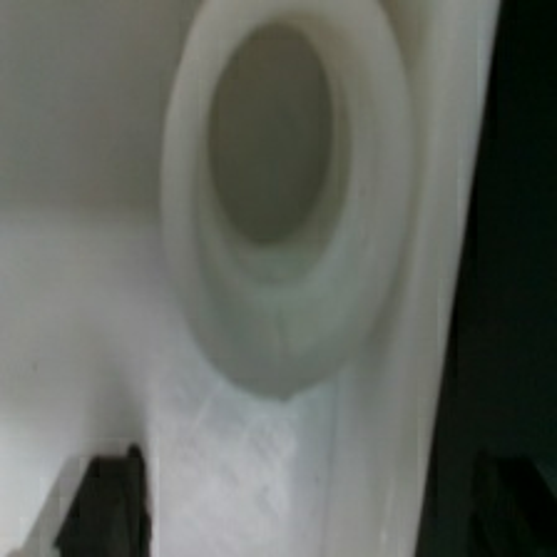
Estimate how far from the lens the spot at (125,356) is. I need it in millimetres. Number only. 82
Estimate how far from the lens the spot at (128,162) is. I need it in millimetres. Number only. 74
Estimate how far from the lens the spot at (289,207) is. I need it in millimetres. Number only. 81
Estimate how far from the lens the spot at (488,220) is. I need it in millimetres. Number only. 93
